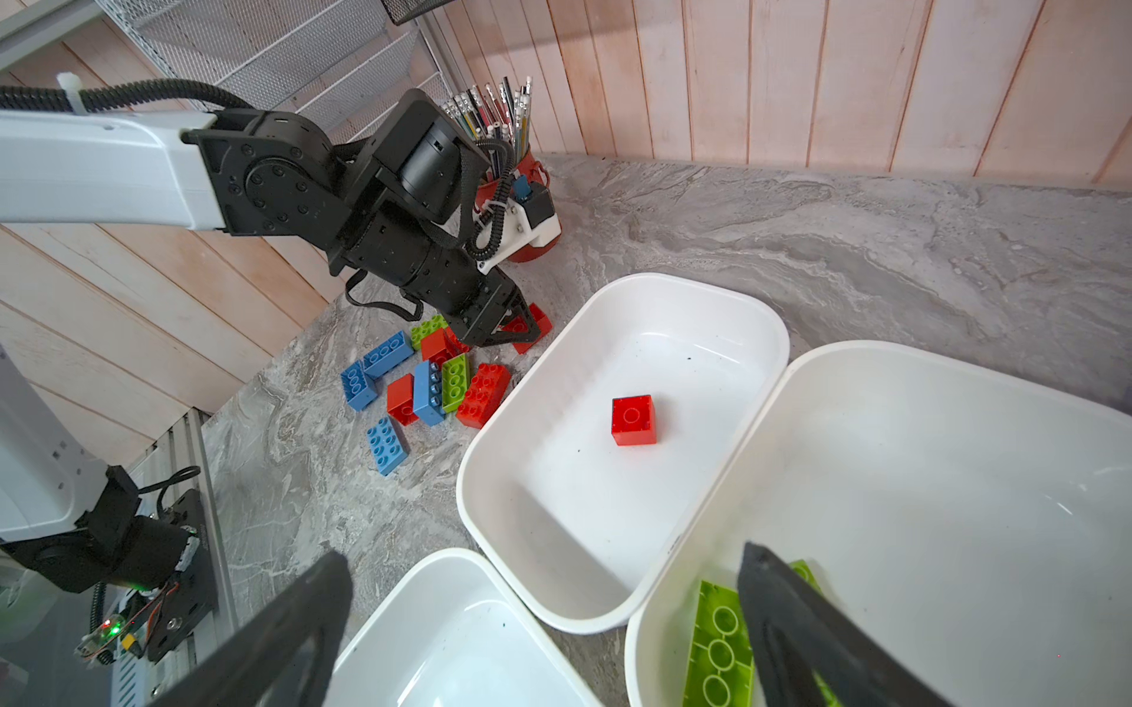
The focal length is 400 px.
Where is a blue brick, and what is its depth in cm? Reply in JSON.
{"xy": [379, 362], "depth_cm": 51.2}
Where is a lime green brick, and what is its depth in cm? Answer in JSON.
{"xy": [454, 372], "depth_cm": 45.5}
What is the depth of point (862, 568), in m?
0.23
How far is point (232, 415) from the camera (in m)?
0.62
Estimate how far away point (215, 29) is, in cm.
53.1
